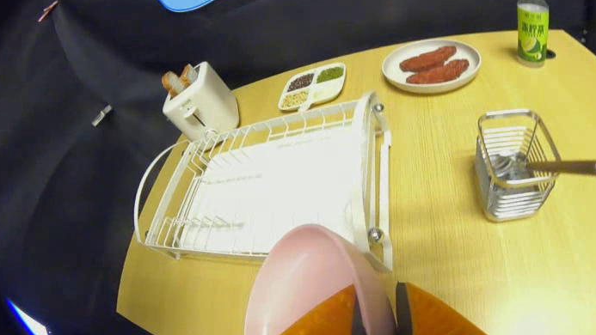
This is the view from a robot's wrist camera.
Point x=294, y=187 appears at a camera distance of 0.441 m.
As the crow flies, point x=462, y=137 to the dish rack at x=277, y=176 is 0.302 m.
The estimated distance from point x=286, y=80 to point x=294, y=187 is 0.421 m.
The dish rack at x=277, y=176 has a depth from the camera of 0.476 m.
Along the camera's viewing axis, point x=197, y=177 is 0.599 m out.
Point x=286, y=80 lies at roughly 0.732 m from the camera.
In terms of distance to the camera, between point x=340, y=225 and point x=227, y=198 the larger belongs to point x=227, y=198.
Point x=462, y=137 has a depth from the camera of 0.349 m.
